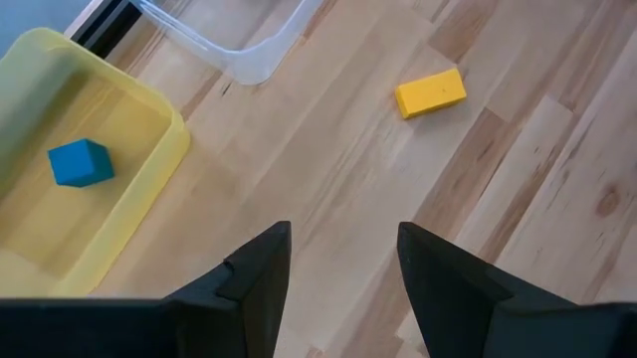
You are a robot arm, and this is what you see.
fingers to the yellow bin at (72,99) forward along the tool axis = 8 inches
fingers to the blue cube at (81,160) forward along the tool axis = 6 inches
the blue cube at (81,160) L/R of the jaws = left
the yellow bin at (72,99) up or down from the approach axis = up
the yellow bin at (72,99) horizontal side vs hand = left
